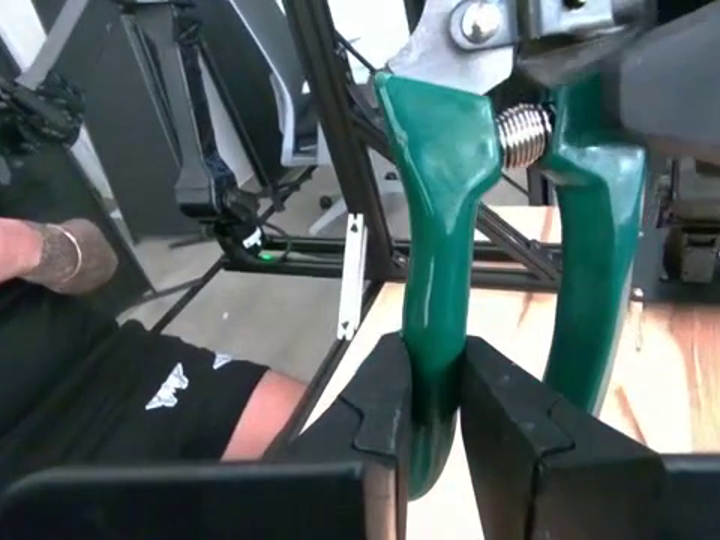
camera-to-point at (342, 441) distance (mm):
61
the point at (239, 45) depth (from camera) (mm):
2457
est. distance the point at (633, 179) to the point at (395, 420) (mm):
66
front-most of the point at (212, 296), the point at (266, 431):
point at (266, 431)
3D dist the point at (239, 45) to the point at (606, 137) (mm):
2688
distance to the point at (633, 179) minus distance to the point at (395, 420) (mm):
23
